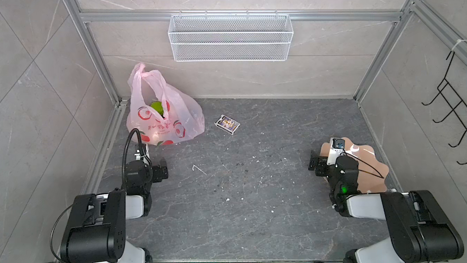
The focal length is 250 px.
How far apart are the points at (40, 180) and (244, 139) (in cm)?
71.9
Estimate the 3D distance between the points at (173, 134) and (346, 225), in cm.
70.7
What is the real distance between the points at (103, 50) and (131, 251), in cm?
82.1
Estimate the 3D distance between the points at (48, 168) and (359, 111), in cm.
131.3
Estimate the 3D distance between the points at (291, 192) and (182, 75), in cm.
68.5
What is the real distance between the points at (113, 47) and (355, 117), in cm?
110.6
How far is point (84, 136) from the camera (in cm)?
101.7
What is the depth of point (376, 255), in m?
0.583
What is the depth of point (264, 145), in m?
1.066
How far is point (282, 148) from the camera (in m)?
1.051
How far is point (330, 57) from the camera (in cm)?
110.1
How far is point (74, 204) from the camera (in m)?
0.491
